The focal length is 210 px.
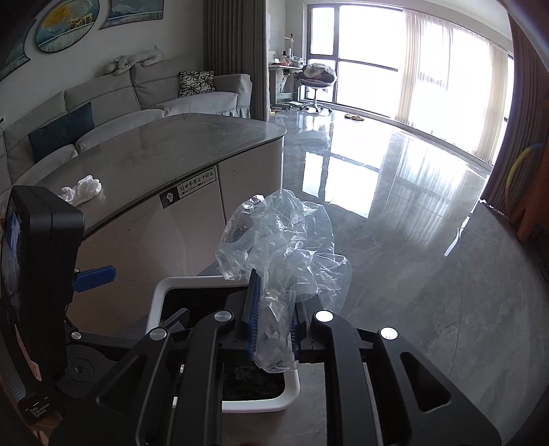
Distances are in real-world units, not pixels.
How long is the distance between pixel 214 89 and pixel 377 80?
2643 millimetres

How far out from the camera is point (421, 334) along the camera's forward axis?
1.501ft

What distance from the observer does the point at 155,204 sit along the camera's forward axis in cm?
29.5

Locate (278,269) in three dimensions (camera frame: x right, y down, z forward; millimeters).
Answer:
(2, 23, 108)

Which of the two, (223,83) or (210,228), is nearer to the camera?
(210,228)

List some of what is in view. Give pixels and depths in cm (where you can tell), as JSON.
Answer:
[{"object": "sofa", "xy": [154, 100], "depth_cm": 153.3}, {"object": "bin", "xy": [192, 283], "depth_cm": 29.9}, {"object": "crumpled clear plastic bag", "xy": [281, 240]}]

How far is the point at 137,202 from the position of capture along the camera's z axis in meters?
0.267

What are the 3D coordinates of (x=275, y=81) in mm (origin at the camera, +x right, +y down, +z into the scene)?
(12, -2263, 2756)

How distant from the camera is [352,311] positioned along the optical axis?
54.6cm

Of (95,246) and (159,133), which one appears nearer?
(95,246)

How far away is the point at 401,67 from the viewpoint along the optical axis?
215.1 centimetres

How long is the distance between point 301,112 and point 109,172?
3.004 m

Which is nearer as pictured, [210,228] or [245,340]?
[245,340]

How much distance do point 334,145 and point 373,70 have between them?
7.773ft

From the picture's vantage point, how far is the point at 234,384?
13.03 inches

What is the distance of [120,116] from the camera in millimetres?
1335

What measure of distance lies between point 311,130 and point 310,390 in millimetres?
2116

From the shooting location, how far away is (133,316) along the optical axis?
1.094 feet
